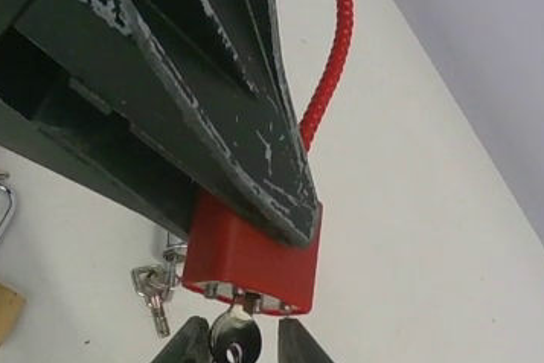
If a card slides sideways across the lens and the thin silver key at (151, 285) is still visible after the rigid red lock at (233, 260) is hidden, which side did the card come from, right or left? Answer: right
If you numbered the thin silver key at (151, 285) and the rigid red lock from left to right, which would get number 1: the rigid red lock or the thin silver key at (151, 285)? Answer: the thin silver key
